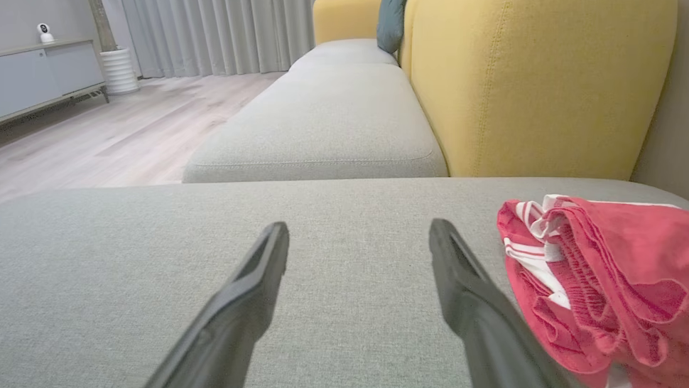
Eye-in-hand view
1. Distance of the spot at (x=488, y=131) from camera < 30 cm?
No
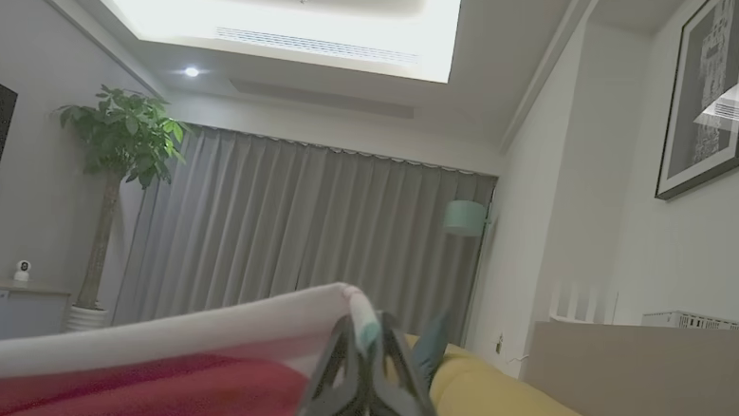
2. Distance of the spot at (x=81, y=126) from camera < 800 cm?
Yes
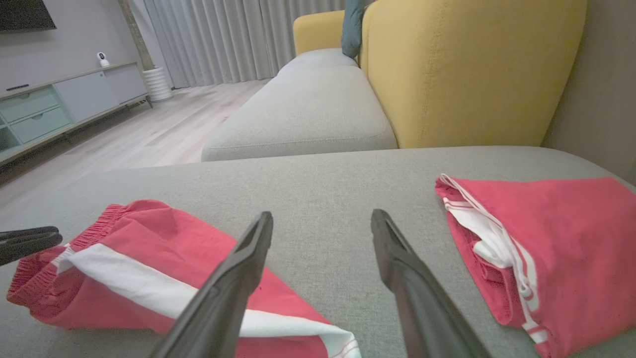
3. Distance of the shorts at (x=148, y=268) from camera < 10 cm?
No
